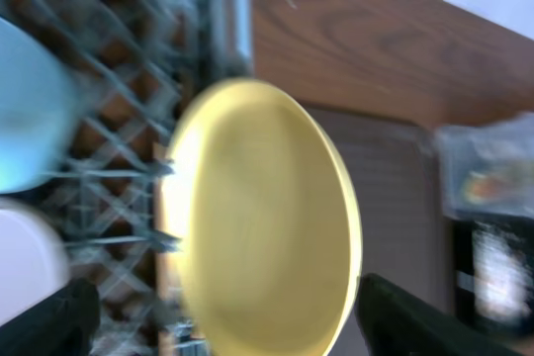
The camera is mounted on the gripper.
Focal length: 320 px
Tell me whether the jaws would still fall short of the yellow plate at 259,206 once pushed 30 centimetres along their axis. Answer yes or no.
No.
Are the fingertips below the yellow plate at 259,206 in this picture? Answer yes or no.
Yes.
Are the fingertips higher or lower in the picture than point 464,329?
Higher.
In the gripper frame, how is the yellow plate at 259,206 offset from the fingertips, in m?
0.025 right, 0.042 down, 0.120 forward
